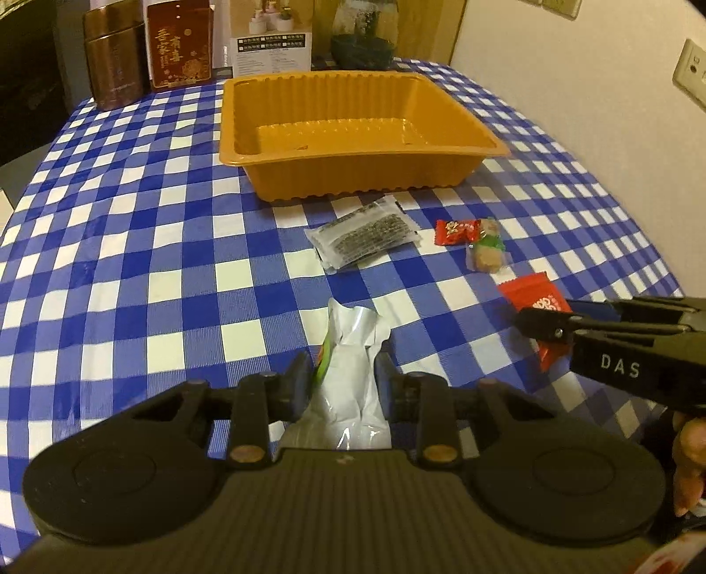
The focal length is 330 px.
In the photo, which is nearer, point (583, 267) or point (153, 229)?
point (153, 229)

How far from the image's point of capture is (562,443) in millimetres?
54

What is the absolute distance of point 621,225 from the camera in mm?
360

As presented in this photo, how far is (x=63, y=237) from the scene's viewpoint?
0.23m

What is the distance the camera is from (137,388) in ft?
0.57

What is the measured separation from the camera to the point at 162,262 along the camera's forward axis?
23.6 cm

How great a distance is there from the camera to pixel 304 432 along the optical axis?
0.13 m

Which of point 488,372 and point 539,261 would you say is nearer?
point 488,372

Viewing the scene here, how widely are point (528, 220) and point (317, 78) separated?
307 millimetres

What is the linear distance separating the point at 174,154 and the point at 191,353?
254 millimetres

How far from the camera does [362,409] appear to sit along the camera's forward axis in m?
0.14

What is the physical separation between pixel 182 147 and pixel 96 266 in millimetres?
188

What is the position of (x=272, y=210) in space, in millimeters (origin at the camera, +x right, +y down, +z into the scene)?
(-64, -62, 286)

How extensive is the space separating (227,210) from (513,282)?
0.24 meters

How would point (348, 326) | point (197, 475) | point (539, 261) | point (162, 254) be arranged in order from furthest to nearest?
point (539, 261)
point (162, 254)
point (348, 326)
point (197, 475)

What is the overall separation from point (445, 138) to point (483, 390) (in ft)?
1.16

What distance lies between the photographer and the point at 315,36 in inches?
21.21

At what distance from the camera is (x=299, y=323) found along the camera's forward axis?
0.725 ft

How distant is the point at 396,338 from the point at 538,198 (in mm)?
285

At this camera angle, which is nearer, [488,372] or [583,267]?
[488,372]

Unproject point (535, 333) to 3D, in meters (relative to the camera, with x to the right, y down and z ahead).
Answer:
(0.112, 0.031, 0.167)

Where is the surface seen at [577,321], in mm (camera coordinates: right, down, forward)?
(115, 21, 132)

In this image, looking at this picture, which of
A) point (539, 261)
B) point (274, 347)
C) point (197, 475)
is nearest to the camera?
point (197, 475)
